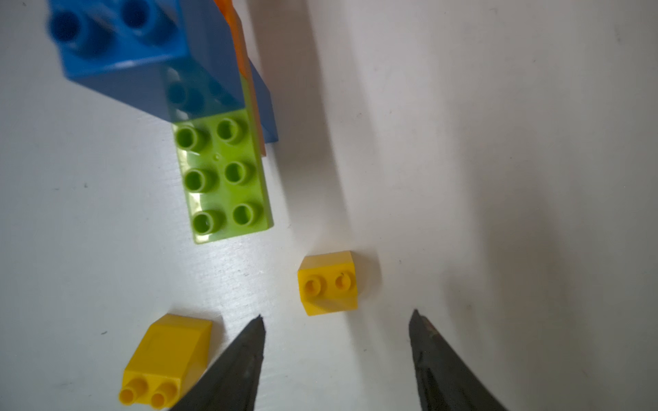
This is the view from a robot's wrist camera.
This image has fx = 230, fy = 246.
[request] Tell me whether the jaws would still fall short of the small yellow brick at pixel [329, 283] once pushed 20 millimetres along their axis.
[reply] Yes.
